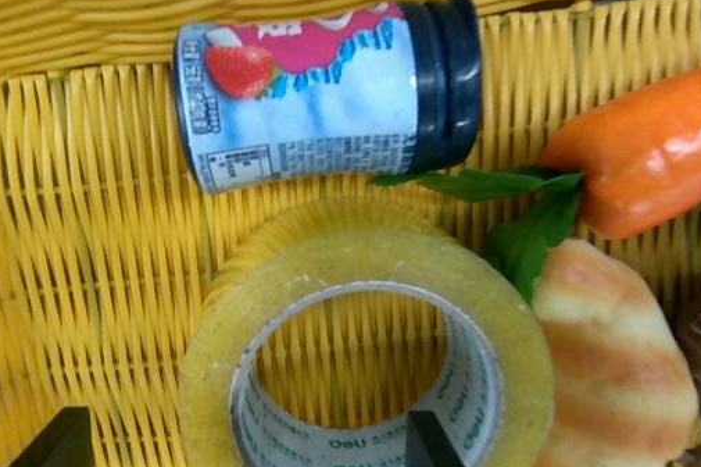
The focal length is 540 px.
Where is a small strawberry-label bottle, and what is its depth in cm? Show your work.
Location: (321, 93)
Edge pixels: (178, 114), (481, 75)
Size in pixels = sqrt((481 - 178)^2 + (114 - 75)^2) = 305 px
True size ≈ 7.8 cm
Depth = focal length * true size / size in pixels = 540 * 7.8 / 305 = 13.8 cm
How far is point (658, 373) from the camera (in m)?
0.173
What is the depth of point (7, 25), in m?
0.149
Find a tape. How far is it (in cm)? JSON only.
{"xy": [321, 257], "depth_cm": 15.0}
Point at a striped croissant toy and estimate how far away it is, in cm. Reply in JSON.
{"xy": [611, 378], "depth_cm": 17.4}
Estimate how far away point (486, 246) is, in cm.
19.2
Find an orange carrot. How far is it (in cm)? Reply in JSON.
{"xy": [662, 164], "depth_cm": 15.3}
